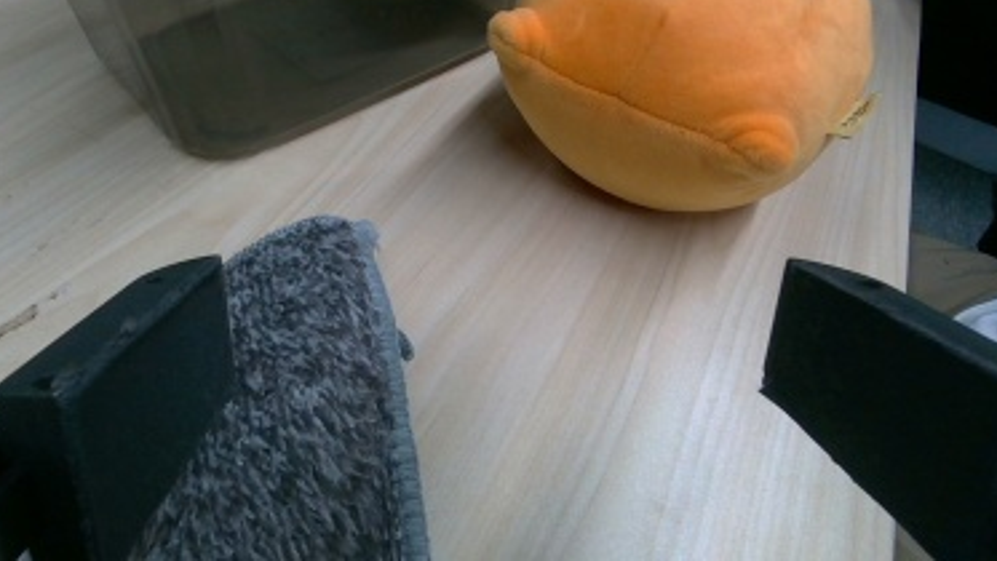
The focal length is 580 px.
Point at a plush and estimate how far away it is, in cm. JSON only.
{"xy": [680, 44], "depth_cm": 17.9}
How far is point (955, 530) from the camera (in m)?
0.07
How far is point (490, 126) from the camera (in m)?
0.27
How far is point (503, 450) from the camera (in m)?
0.17
